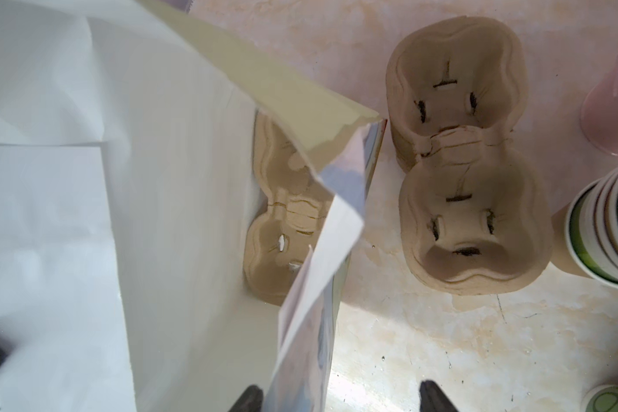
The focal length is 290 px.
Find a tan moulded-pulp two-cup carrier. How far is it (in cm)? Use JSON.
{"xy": [472, 197], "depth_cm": 25.6}
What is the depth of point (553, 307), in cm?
31.6
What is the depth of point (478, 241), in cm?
25.9
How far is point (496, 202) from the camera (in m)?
0.25
